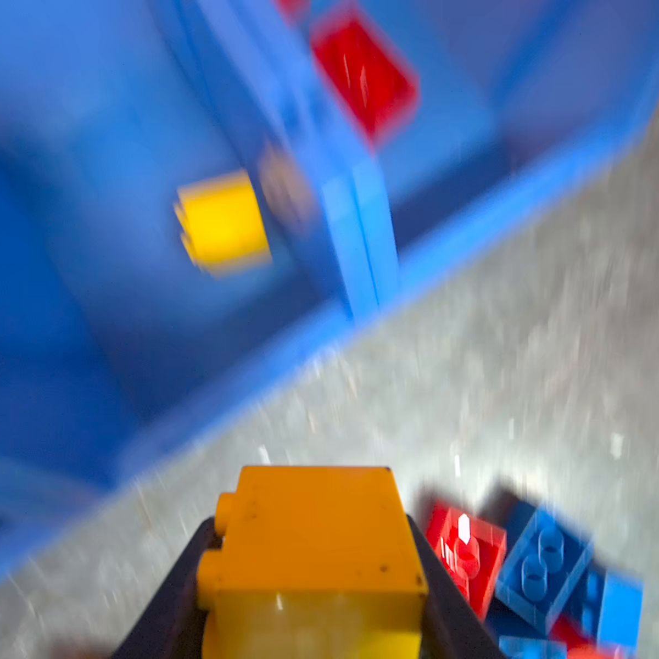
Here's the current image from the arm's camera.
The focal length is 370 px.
Q: Checking: how far is the blue brick at x=548, y=557 from my camera right now?
A: The blue brick at x=548, y=557 sits 19.3 cm from the camera.
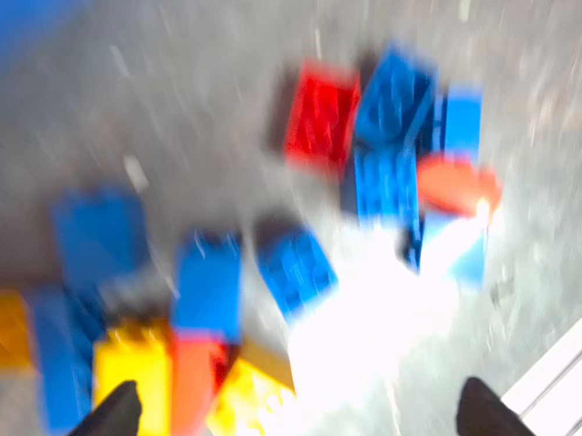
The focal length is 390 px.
Q: Checking: how far is the blue brick at x=296, y=269 from my camera right now?
A: The blue brick at x=296, y=269 sits 18.9 cm from the camera.
